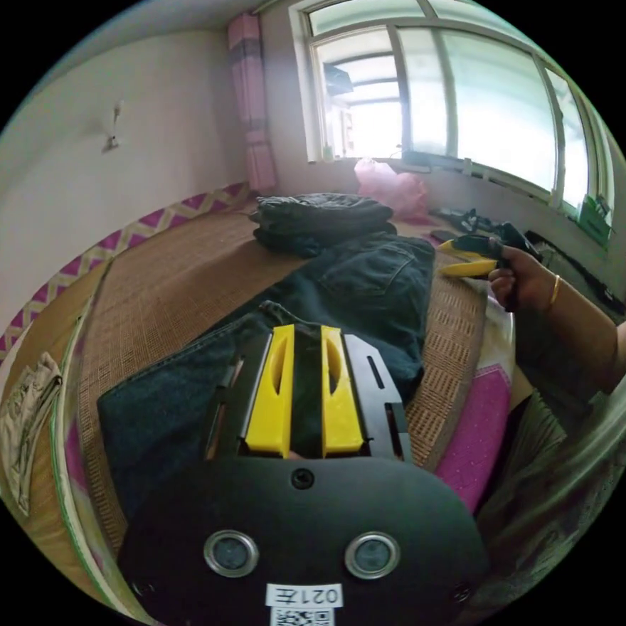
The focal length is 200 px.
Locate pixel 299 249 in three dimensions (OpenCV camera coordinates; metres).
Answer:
(-0.038, -0.188, 0.580)

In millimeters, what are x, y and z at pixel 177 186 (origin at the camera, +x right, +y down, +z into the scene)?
(-1074, -1035, 1225)

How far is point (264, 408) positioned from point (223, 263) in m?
0.640

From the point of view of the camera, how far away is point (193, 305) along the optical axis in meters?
0.447

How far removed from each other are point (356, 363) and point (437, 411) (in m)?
0.169

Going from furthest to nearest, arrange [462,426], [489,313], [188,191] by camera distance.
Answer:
[188,191] → [489,313] → [462,426]

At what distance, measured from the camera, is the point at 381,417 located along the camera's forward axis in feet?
0.221

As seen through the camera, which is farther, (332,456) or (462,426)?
(462,426)

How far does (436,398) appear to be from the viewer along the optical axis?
195 millimetres

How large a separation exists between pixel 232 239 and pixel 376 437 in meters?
0.906

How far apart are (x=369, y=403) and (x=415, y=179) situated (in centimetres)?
111.8

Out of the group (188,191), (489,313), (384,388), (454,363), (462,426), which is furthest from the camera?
(188,191)

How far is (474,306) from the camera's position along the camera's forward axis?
0.312 meters

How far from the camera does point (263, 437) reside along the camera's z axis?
6.0cm

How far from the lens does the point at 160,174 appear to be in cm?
107.5

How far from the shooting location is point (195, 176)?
4.219ft

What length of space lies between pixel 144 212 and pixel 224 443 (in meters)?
1.864

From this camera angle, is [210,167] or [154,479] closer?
[154,479]

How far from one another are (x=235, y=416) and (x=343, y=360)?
0.180ft

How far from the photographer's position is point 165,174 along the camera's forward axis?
110.2 centimetres

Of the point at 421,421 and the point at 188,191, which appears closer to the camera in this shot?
the point at 421,421

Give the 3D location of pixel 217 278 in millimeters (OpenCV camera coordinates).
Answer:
(-274, -102, 540)

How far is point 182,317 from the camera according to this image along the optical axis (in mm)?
413
